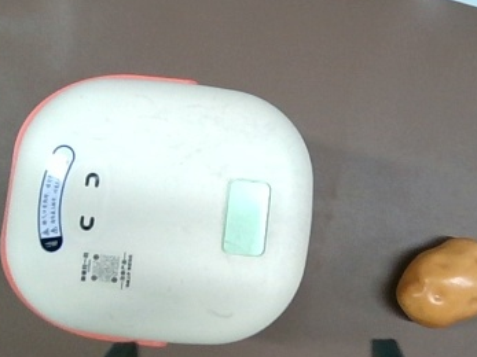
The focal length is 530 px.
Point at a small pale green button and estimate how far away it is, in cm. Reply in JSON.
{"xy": [246, 227], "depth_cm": 31.9}
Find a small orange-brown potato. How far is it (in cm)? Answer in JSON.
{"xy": [444, 289], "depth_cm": 44.8}
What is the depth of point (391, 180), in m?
0.511
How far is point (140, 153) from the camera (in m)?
0.323
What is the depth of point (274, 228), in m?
0.323
